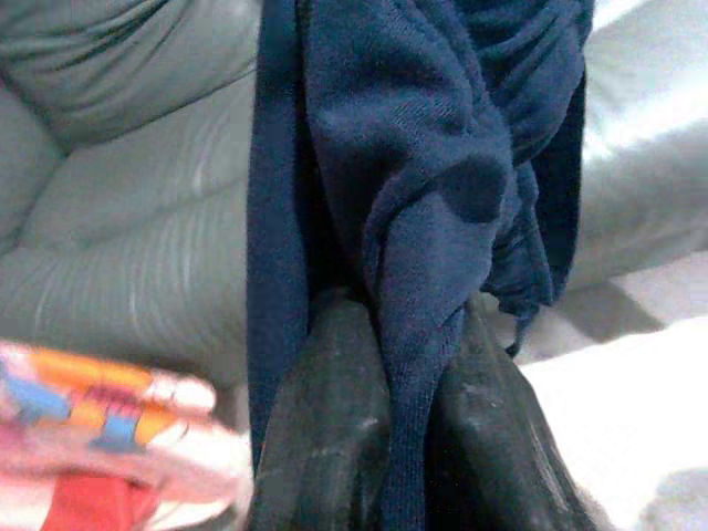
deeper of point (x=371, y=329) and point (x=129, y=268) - point (x=129, y=268)
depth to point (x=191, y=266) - 23.1 inches
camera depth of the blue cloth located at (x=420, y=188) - 2.8 inches
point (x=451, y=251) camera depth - 2.8 inches
